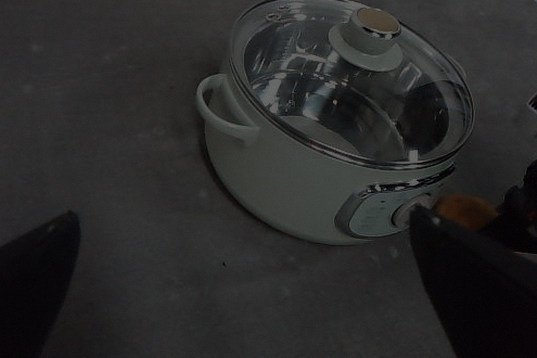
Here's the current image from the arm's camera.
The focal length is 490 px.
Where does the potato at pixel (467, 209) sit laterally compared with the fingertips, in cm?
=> 22.3 centimeters to the right, roughly.
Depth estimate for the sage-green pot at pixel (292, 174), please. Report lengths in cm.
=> Its depth is about 40.2 centimeters.
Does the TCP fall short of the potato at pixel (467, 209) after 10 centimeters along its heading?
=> yes
